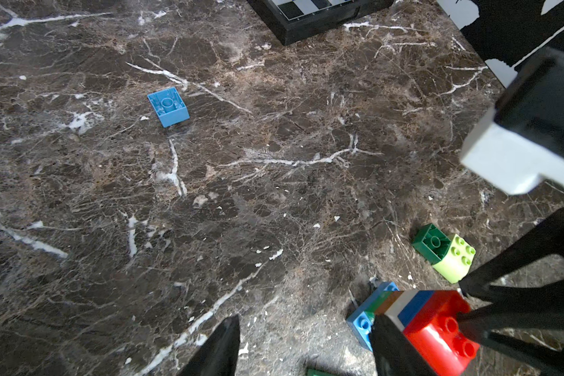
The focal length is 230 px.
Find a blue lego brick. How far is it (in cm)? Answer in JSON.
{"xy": [167, 103], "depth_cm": 27.1}
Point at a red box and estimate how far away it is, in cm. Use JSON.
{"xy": [448, 351], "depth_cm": 14.8}
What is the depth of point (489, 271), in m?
0.153
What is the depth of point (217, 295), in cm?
22.8
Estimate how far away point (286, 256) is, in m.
0.256
